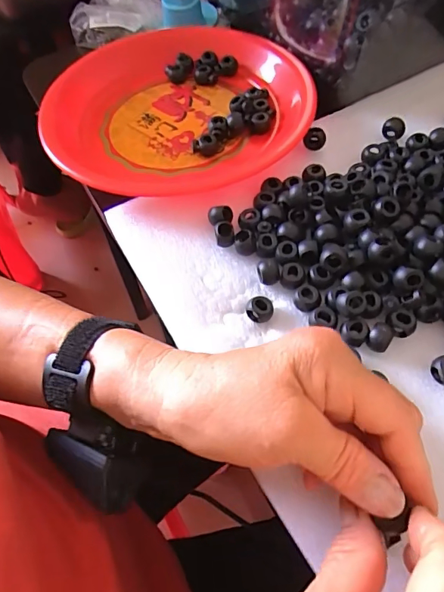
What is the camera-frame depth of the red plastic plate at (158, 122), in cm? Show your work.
Edges: (38, 131), (317, 96)
True size parallel to the image plane: about 24.3 cm
Apparent size = sqrt((317 - 38)^2 + (131 - 96)^2) = 281 px
Focal length: about 450 px
Depth = focal length * true size / apparent size = 450 * 24.3 / 281 = 38.9 cm
